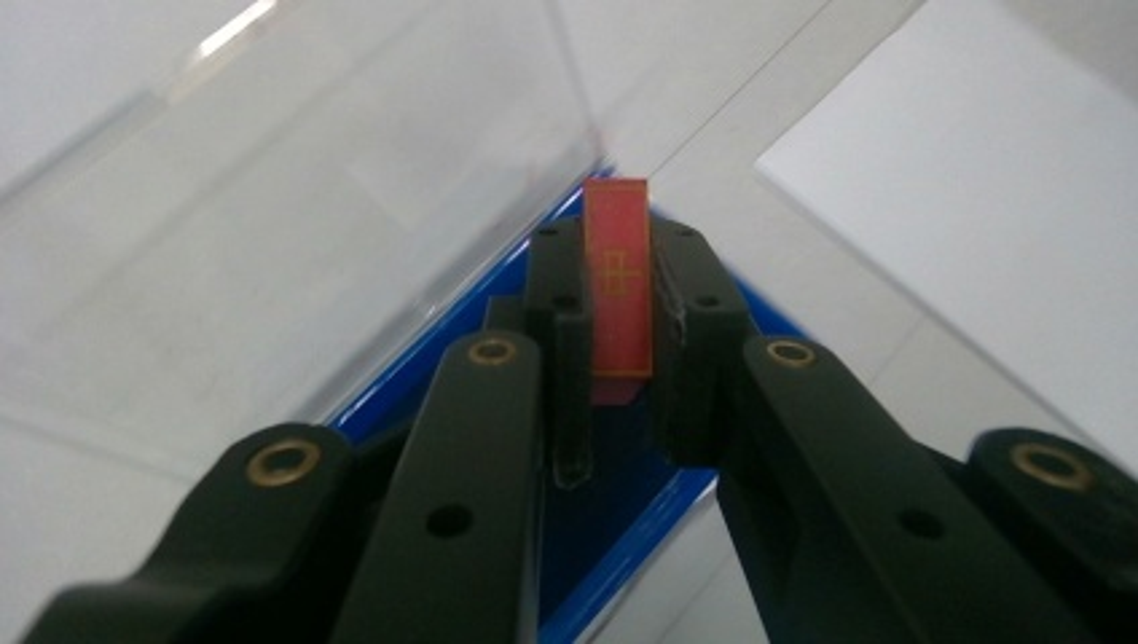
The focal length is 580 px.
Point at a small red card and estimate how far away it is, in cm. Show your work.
Position in the image: (618, 288)
Endpoints: (617, 178), (617, 403)
Size in pixels = 403 - 178 = 225 px
Physical size ~ 4.2 cm
Distance from the camera = focal length * physical size / size in pixels = 580 * 4.2 / 225 = 10.8 cm
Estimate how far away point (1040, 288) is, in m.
0.175
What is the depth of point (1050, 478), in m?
0.061
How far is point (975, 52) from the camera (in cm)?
19.6
